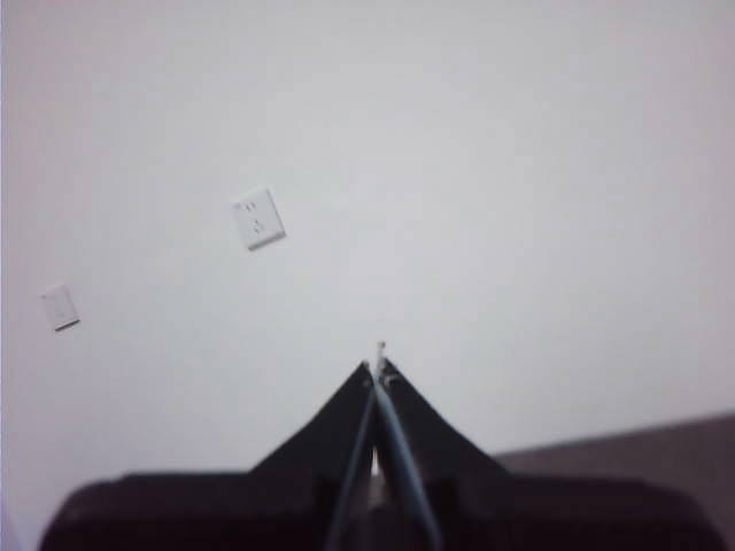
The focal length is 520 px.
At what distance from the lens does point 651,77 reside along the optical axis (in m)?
0.752

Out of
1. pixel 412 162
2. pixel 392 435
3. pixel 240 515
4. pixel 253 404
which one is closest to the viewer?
pixel 240 515

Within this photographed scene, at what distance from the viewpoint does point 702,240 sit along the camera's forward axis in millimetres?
723

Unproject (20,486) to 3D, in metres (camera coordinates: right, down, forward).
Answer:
(-0.888, 0.529, 1.285)

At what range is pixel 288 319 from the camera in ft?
3.218

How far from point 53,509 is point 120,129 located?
3.031 ft

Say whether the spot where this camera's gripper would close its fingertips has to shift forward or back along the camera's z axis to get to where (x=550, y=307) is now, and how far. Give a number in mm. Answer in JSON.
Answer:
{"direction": "forward", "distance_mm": 668}

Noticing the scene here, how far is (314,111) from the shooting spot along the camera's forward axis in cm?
93.2

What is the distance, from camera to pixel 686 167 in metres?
0.747

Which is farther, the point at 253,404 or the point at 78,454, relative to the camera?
the point at 78,454

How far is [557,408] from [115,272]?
91.8 cm

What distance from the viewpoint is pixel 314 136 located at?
3.070ft

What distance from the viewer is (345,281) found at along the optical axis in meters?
0.934

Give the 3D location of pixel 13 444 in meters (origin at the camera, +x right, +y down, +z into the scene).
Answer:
(-0.895, 0.421, 1.274)

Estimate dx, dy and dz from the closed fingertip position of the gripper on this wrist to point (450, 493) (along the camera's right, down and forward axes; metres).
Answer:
(0.009, 0.001, -0.070)

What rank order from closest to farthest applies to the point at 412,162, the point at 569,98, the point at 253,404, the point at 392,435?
the point at 392,435 → the point at 569,98 → the point at 412,162 → the point at 253,404

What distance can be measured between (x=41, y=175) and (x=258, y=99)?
1.850 feet

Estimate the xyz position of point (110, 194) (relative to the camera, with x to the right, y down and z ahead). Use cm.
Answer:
(-56.0, -16.7, 109.6)

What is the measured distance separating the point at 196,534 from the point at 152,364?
1.157 m

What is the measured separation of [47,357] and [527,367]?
1.060m

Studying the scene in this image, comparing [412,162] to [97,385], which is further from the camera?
[97,385]

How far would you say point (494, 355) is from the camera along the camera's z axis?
0.845m

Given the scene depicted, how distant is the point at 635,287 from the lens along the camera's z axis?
753 mm

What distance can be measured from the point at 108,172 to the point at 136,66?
8.87 inches

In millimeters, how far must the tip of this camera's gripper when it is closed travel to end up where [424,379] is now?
786

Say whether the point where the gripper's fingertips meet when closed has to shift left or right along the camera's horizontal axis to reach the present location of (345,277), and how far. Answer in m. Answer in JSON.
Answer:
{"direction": "left", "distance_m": 0.057}

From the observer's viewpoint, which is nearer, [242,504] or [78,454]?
[242,504]
